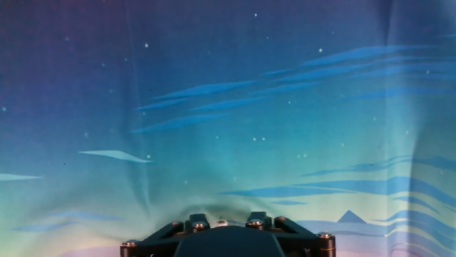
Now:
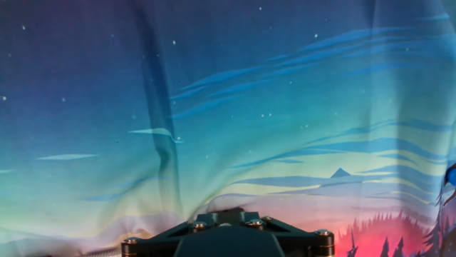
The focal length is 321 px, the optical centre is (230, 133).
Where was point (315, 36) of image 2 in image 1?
[320, 50]
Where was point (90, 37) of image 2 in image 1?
[45, 31]
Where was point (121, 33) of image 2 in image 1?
[83, 28]
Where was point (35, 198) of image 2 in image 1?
out of view
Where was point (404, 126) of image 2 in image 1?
[421, 164]
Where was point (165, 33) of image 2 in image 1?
[138, 32]
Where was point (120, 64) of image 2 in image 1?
[79, 66]
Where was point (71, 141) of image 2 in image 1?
[11, 158]
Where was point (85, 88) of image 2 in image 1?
[34, 93]
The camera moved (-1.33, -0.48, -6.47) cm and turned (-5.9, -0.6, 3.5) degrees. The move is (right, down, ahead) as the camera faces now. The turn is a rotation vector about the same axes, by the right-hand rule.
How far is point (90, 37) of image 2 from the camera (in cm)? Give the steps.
Same point in image 1: (45, 31)
Lens distortion: small
Without the rotation = (45, 31) rotated by (5.9, 0.6, -3.5) degrees = (36, 6)
Disparity in x = 36 − 90 = -54 px
Pixels from centre = 36 − 230 = -194 px
Depth = (focal length × move right − pixels from centre × move ahead) / disparity = (321 × (-1.33) − (-194) × (-6.47)) / (-54) = (-426.93 − 1255.18) / (-54) = -1682.11 / (-54) = 31.2 cm
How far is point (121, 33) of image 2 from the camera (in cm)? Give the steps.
Same point in image 1: (83, 28)
Lens distortion: small
Without the rotation = (83, 28) rotated by (5.9, 0.6, -3.5) degrees = (74, 0)
Disparity in x = 74 − 121 = -47 px
Pixels from centre = 74 − 230 = -156 px
Depth = (focal length × move right − pixels from centre × move ahead) / disparity = (321 × (-1.33) − (-156) × (-6.47)) / (-47) = (-426.93 − 1009.32) / (-47) = -1436.25 / (-47) = 30.6 cm
